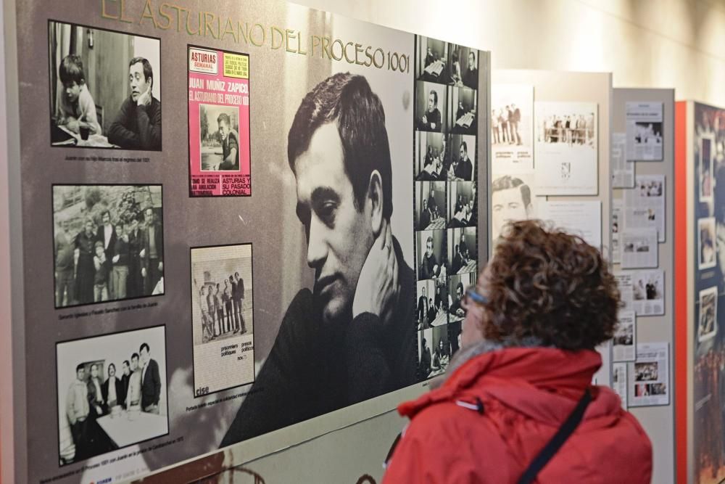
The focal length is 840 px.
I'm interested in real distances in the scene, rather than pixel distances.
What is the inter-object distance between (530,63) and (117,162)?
4125 mm

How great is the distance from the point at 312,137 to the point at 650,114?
11.8 ft

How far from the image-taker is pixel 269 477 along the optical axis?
296 cm

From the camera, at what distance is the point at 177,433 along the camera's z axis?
2613 mm

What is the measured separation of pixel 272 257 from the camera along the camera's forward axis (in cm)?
298

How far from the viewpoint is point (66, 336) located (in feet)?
7.48

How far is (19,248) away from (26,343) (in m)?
0.25

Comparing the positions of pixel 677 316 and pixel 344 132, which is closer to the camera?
pixel 344 132

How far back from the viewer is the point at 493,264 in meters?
1.89

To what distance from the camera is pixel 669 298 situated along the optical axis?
6.02 meters

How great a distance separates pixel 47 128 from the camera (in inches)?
86.9

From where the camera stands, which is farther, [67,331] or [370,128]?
[370,128]

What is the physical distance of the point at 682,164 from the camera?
657 centimetres

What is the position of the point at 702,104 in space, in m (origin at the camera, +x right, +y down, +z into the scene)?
(2.75, -1.11, 6.75)

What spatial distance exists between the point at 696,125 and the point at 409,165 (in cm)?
382

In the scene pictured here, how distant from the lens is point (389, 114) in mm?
3553

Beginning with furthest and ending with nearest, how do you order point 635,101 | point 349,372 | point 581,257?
1. point 635,101
2. point 349,372
3. point 581,257

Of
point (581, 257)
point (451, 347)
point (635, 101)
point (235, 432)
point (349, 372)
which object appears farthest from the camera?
point (635, 101)

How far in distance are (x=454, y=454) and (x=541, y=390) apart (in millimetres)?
253

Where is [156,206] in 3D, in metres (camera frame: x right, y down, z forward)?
(-0.62, -0.11, 2.53)

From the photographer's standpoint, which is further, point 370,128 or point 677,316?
point 677,316

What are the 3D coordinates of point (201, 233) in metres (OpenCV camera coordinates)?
(-0.52, -0.03, 2.68)

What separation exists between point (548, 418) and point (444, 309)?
220 cm
